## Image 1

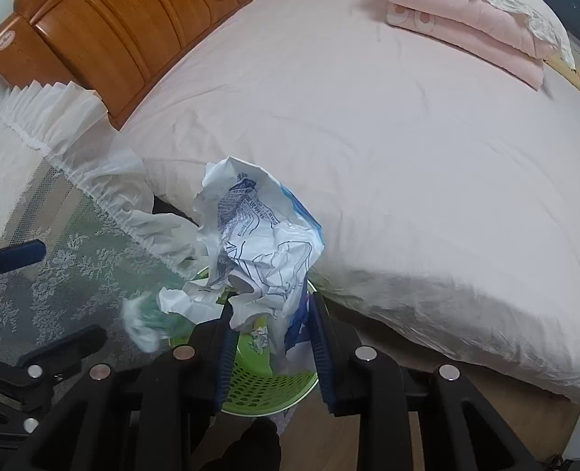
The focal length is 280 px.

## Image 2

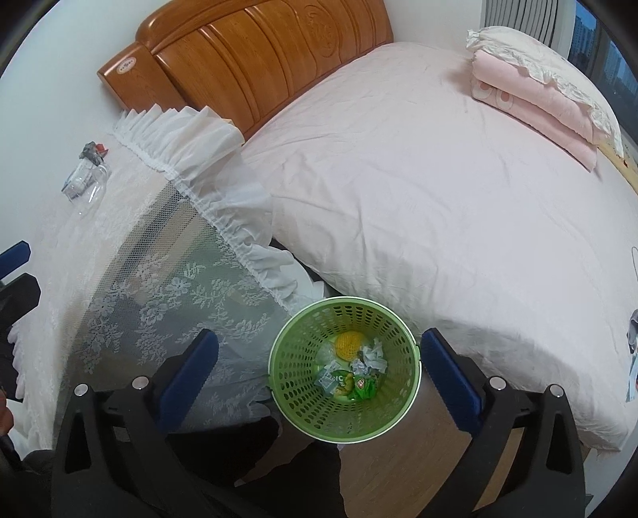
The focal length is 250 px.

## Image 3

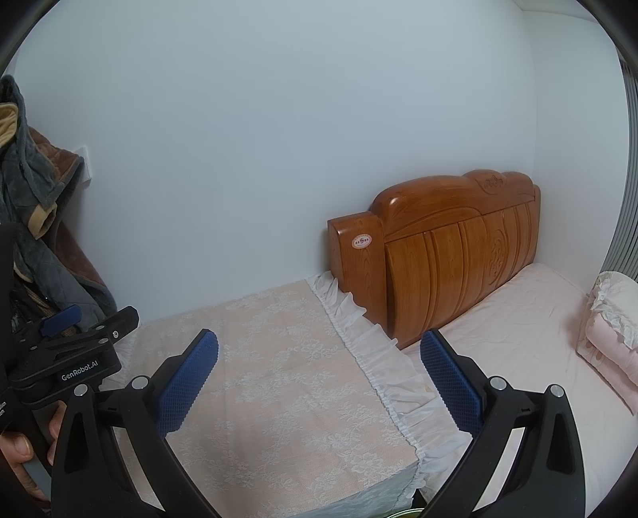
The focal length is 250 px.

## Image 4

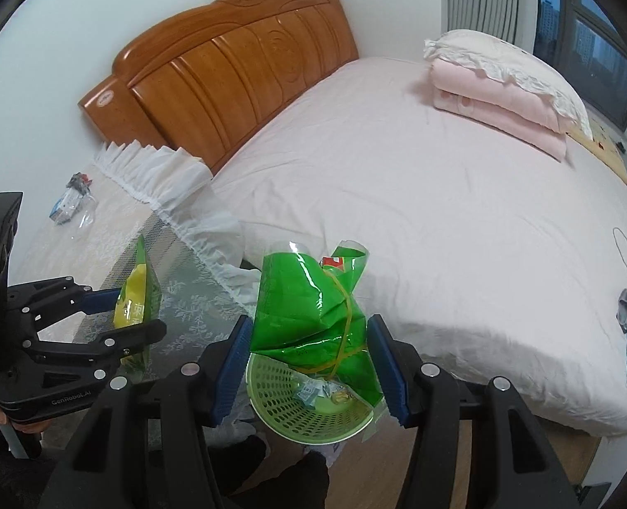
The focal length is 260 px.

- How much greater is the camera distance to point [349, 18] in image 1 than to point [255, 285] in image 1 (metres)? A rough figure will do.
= 0.68
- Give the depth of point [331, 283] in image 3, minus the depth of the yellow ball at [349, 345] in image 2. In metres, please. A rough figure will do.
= 0.09
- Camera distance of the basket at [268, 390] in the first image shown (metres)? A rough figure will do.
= 0.48
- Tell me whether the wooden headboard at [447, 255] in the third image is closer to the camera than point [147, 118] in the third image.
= No
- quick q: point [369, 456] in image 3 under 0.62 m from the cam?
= Yes
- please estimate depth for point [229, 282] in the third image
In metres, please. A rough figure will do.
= 0.67
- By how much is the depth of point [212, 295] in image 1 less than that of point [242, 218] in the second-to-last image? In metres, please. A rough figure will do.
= 0.47
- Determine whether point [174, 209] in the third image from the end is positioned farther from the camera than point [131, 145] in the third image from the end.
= No
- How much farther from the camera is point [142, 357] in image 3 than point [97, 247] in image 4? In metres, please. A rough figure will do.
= 0.21
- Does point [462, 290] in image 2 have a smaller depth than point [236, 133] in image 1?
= Yes
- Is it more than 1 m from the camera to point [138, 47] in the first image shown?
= No
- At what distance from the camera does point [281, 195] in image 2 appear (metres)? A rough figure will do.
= 0.59
